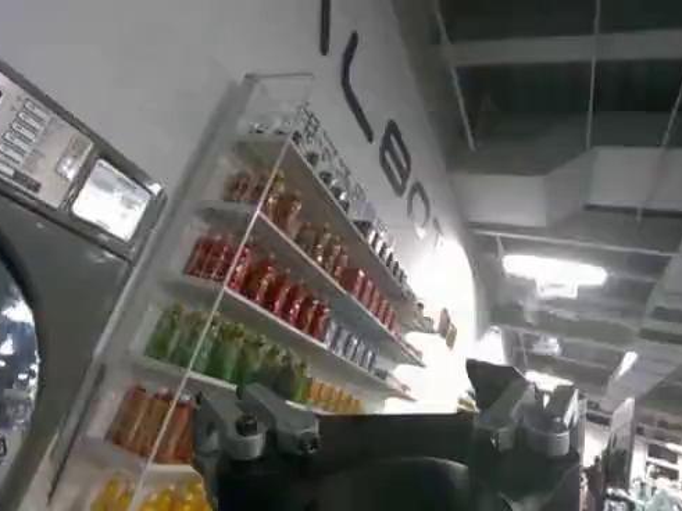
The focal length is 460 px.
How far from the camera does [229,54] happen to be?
6.504 feet

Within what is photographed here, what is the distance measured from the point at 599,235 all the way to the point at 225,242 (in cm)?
520.8

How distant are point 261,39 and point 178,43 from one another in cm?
50.6

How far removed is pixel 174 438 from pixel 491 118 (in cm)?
472.1

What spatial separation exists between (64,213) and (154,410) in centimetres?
111.7

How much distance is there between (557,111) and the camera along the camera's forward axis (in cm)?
476.5

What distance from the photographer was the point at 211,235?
6.037 feet

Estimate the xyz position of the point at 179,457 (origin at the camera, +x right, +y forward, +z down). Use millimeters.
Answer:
(-533, 1527, 668)

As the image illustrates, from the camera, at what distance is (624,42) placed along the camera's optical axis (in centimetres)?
315.8

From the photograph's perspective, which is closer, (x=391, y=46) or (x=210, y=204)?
(x=210, y=204)

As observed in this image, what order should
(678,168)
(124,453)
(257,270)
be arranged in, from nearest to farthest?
(124,453)
(257,270)
(678,168)

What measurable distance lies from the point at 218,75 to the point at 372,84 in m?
1.503

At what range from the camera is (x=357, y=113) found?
3068 mm

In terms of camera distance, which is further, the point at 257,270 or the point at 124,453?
the point at 257,270

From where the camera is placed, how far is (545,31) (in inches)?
133.86

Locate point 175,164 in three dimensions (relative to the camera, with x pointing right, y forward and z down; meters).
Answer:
(-0.639, 1.816, -0.351)

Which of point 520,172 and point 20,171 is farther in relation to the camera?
point 520,172

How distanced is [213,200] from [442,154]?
11.408ft

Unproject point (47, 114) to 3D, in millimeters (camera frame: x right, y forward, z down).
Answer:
(-307, 495, -147)

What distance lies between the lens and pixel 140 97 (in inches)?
64.65

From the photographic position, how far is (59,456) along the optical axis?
1385 mm

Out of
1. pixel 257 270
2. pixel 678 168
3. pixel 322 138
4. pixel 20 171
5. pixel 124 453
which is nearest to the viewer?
pixel 20 171

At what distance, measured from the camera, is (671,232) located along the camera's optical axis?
515.5 centimetres
